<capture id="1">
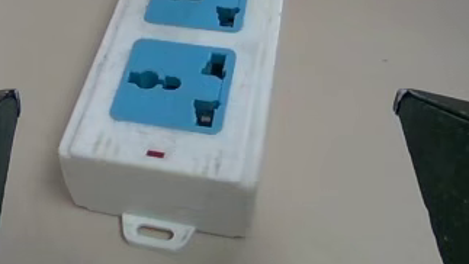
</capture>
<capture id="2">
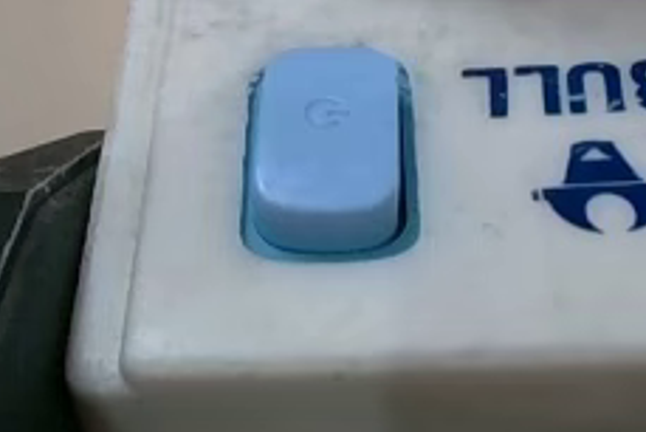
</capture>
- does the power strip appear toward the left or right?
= right
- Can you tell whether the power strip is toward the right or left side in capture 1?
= left
